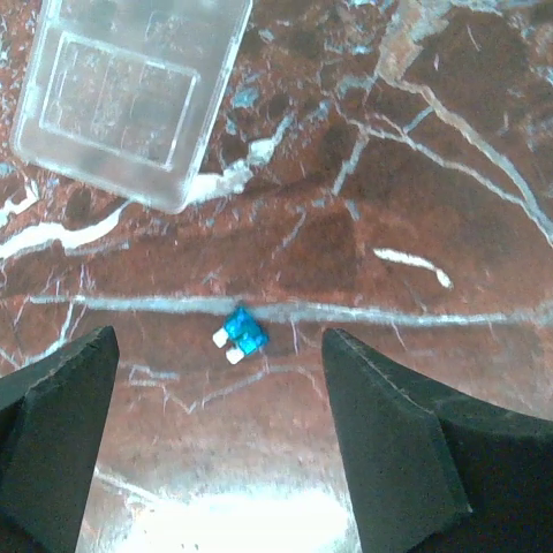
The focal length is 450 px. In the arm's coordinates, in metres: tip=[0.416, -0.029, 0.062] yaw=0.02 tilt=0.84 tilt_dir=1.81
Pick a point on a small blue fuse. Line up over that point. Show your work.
Small blue fuse: pixel (240, 328)
Where the gripper would land: (237, 314)
Error right in the image ≈ 0.002 m
Error up in the image ≈ -0.006 m
Image right, in the arm's axes = (cos(yaw), sin(yaw)) = (cos(0.02), sin(0.02)) = (1.000, 0.020)
Image up, in the arm's axes = (-sin(yaw), cos(yaw)) = (-0.020, 1.000)
Move = error right × image right + error up × image up = 0.002 × (1.000, 0.020) + (-0.006) × (-0.020, 1.000) = (0.002, -0.006) m
Target = tip + move = (0.416, -0.029) + (0.002, -0.006) = (0.418, -0.035) m
Distance to move = √(0.002² + (-0.006)²) = 0.006 m
Lined up already (within 0.02 m)? 0.006 < 0.02, so yes
